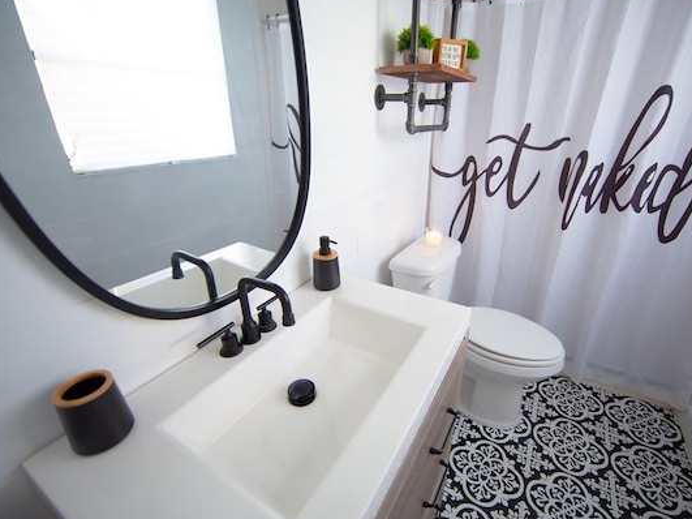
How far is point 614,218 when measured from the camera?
1.38m

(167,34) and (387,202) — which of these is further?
(387,202)

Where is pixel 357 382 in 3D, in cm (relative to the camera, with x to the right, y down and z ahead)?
(3, 32, 86)

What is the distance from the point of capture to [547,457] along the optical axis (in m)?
1.35

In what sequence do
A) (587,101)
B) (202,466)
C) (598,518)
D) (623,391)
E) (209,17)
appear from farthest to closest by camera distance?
(623,391) > (587,101) > (598,518) > (209,17) > (202,466)

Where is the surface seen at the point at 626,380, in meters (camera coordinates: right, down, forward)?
(1.45, 0.62, 1.61)

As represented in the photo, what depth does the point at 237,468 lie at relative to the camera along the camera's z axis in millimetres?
657

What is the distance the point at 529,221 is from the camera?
1599mm

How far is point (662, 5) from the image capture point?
1.13 meters

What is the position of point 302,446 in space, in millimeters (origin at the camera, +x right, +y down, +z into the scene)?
(-86, 389, 697)

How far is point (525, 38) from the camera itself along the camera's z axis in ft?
4.52

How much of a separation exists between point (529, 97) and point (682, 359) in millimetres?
1382

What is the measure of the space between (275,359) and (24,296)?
47 centimetres

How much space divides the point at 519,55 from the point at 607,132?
1.62 feet

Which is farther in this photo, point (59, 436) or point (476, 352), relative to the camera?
point (476, 352)

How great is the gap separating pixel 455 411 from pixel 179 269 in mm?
849

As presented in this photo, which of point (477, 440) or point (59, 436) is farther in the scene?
point (477, 440)

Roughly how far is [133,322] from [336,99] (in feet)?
2.54

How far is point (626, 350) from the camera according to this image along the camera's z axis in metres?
1.57

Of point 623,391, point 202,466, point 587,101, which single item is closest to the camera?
point 202,466

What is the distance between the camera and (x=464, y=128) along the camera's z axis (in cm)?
162

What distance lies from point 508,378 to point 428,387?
2.77 feet

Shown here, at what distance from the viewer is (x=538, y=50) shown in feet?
4.44
